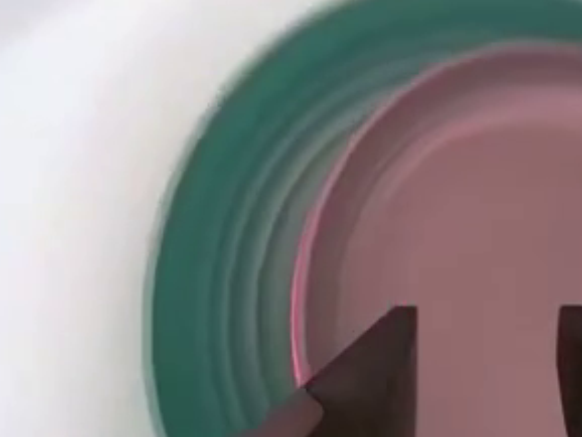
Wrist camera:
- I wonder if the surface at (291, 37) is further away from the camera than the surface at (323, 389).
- yes
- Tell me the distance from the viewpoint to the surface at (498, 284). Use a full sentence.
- The distance between the lens and the surface at (498, 284) is 215 mm.
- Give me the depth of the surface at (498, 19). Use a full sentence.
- The distance from the camera to the surface at (498, 19) is 229 mm.
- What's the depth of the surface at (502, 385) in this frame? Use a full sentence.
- The range from the camera to the surface at (502, 385) is 209 mm.
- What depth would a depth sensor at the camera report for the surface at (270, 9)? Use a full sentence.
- The surface at (270, 9) lies at roughly 255 mm from the camera.
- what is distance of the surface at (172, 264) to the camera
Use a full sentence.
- In this image, the depth of the surface at (172, 264) is roughly 194 mm.
